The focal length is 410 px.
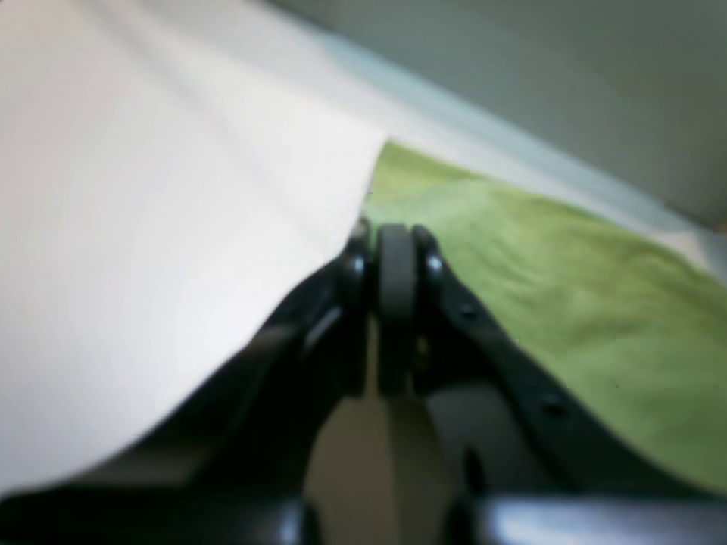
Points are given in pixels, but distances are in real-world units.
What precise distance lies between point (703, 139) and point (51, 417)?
719mm

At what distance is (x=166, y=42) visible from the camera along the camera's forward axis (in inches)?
16.54

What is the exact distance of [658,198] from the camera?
60.0 centimetres

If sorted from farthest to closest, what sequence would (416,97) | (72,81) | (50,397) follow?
(416,97)
(72,81)
(50,397)

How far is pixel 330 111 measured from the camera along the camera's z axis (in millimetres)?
448

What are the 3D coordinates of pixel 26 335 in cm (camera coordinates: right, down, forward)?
(-19.9, 3.8, 25.0)

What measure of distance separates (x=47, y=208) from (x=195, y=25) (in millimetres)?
270

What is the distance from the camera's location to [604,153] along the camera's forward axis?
558 millimetres

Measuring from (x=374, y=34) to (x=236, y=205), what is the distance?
29.9 centimetres

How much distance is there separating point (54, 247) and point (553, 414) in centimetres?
32.3

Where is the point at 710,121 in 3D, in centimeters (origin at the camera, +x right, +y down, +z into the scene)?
(43.4, -18.9, 49.2)

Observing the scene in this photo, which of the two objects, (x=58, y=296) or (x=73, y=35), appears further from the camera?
(x=73, y=35)

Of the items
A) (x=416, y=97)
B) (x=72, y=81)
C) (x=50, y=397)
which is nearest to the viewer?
(x=50, y=397)

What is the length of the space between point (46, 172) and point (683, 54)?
0.62 meters

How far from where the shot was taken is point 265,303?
31.1cm

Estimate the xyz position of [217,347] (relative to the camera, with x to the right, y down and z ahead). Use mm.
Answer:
(-98, 51, 282)

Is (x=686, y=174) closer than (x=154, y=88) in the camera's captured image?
No

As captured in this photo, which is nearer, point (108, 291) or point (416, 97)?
point (108, 291)

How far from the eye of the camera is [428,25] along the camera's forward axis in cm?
47.3

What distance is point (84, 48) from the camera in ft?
1.25

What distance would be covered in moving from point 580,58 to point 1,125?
0.56 m

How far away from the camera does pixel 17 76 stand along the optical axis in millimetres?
342

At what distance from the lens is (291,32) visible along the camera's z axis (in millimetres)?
498
